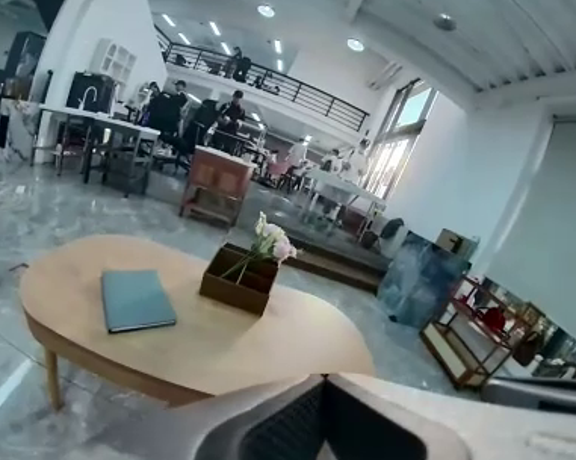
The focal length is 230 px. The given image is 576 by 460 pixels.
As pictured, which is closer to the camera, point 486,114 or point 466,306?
point 466,306

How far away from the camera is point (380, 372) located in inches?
43.85

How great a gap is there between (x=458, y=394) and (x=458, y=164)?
248.5 centimetres

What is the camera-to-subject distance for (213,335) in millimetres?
492

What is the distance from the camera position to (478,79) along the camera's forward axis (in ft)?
6.44

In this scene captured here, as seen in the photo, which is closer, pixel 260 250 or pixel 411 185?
pixel 260 250

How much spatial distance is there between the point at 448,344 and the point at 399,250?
1.00 metres

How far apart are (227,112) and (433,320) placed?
13.435ft

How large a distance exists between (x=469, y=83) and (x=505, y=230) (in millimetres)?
1976

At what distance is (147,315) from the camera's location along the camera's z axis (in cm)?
45.4

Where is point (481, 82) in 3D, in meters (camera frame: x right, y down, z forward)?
(2.234, -1.885, 1.971)

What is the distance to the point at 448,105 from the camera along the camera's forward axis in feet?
9.19

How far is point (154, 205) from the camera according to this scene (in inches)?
97.12

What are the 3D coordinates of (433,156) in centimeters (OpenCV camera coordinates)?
(203.8, -111.1, 285.1)

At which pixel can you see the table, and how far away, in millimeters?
[207,342], 463 millimeters

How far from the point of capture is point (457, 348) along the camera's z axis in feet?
4.29

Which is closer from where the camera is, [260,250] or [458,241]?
[260,250]

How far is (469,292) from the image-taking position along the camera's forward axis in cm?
164.9
